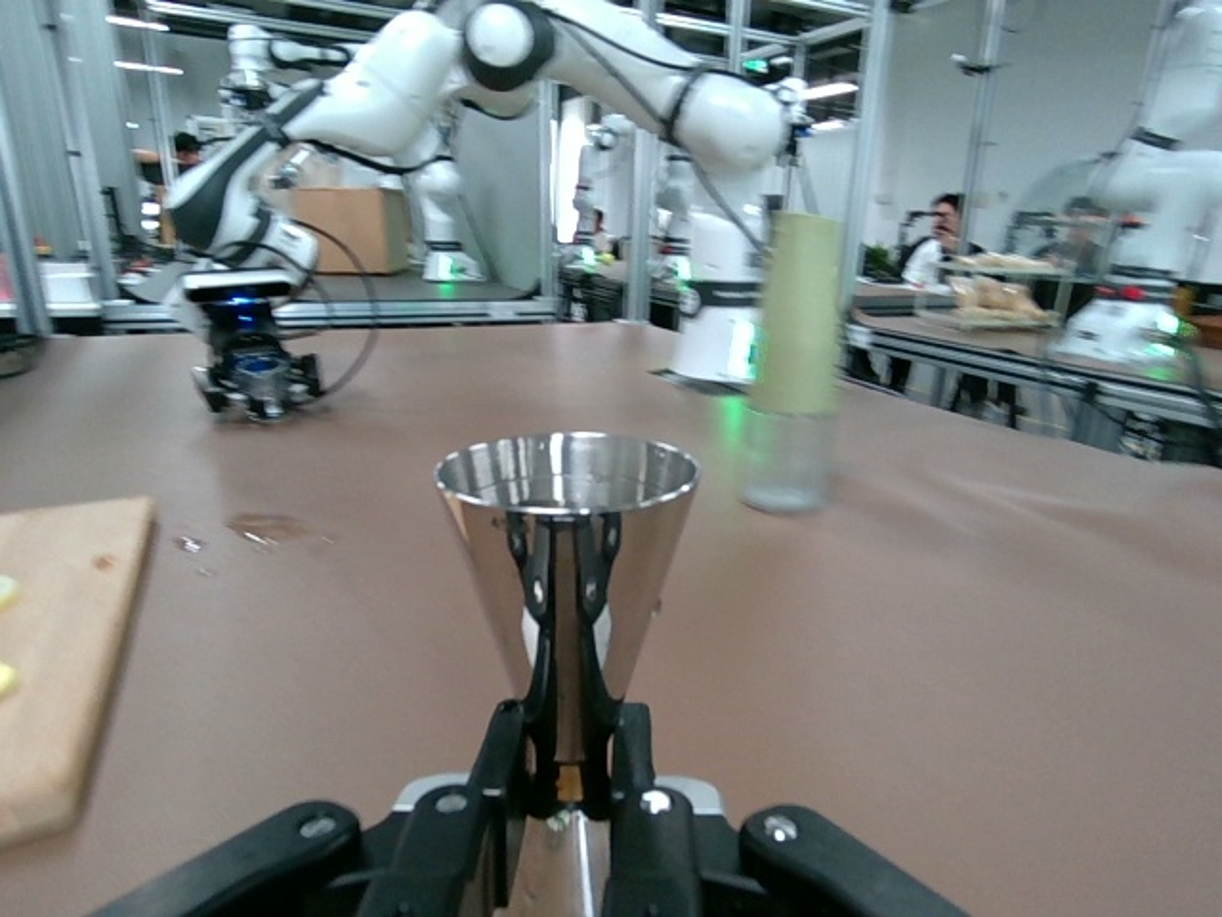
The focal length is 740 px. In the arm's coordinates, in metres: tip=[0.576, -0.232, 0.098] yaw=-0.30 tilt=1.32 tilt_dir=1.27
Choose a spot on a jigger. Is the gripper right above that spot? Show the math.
Jigger: at (568, 575)
Spot straight below the gripper: below the picture
Gap right in the picture ~ 0.001 m
Gap up in the picture ~ -0.025 m (measured parallel to the ground, though from here the point appears above the landing spot)
Picture right, in the arm's axes = (cos(yaw), sin(yaw)) = (cos(-0.30), sin(-0.30)) = (0.955, -0.296)
Picture up, in the arm's axes = (-sin(yaw), cos(yaw)) = (0.296, 0.955)
Move = gap right * picture right + gap up * picture up = 0.001 * (0.955, -0.296) + (-0.025) * (0.296, 0.955) = (-0.006, -0.024) m
New position = tip + move = (0.576, -0.232) + (-0.006, -0.024) = (0.570, -0.256) m
Distance to move = sqrt((-0.006)**2 + (-0.024)**2) = 0.025 m
Lined up (within 0.02 m)? 0.025 >= 0.02, so no
